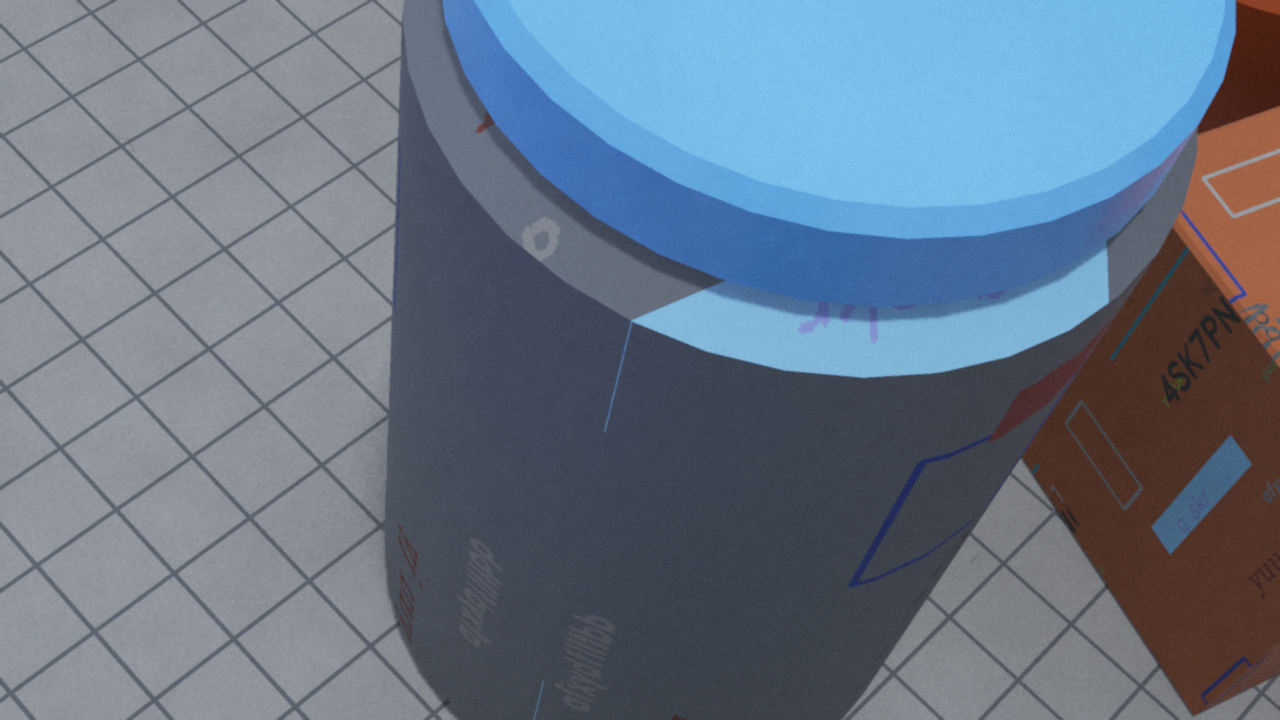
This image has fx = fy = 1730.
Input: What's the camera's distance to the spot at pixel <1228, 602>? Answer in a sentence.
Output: The camera sees the spot at pixel <1228, 602> at a depth of 28.1 centimetres.
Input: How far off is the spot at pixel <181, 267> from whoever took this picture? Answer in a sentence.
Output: The spot at pixel <181, 267> lies at roughly 32.1 centimetres from the camera.
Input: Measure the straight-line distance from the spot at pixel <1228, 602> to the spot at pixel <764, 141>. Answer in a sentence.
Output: A straight line from the spot at pixel <1228, 602> to the spot at pixel <764, 141> would be 16.1 centimetres long.
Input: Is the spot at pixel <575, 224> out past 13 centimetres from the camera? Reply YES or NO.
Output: YES
